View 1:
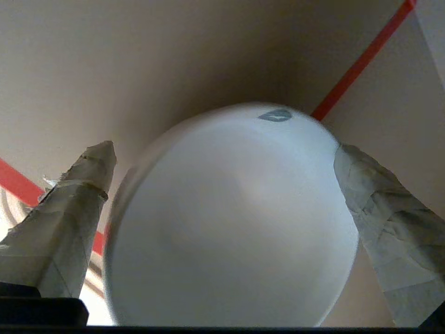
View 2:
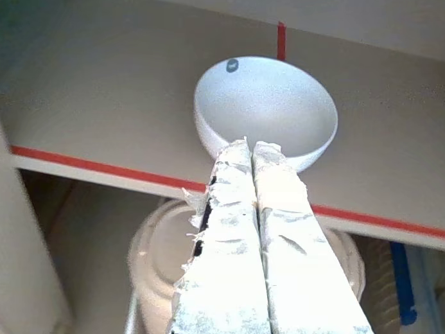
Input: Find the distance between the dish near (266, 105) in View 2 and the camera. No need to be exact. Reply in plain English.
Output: Maybe 384 mm.
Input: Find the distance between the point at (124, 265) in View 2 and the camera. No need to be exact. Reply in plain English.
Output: Approximately 718 mm.
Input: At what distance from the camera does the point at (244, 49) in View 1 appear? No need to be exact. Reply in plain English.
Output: Somewhere near 175 mm.
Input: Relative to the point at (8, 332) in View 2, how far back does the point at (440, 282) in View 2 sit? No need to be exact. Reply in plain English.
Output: By about 178 mm.
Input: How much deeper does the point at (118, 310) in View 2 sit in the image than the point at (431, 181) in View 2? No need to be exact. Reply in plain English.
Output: About 256 mm further away.
